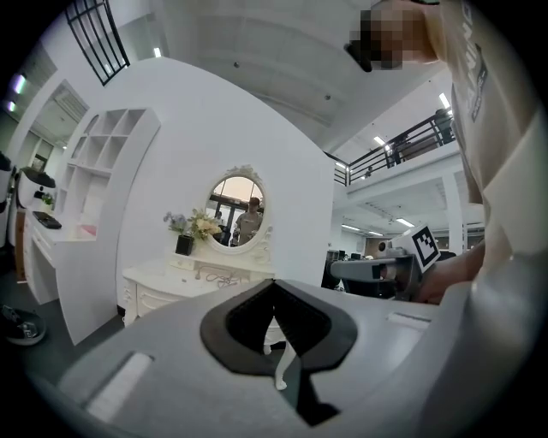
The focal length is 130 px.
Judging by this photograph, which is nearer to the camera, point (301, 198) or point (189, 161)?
point (189, 161)

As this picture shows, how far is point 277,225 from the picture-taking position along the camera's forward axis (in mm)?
1070

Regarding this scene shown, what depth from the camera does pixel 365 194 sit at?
2.886m

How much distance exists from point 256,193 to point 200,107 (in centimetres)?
114.1

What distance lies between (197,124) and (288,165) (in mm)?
974

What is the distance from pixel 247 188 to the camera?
1082 millimetres

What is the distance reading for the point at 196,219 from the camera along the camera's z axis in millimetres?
812

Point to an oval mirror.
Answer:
(238, 210)

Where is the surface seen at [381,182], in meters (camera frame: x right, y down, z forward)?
(2.478, -0.803, 2.425)

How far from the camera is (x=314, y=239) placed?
119.0 centimetres

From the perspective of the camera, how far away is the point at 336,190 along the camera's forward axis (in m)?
3.394

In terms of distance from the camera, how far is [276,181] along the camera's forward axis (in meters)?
1.115

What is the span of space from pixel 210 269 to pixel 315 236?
943mm

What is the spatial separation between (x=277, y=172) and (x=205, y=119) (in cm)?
90.3

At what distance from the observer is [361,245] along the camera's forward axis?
5.474m

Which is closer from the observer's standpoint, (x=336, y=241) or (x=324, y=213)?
(x=324, y=213)

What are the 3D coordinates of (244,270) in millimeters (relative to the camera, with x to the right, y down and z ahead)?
(-208, 374, 848)

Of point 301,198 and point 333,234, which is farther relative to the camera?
point 333,234
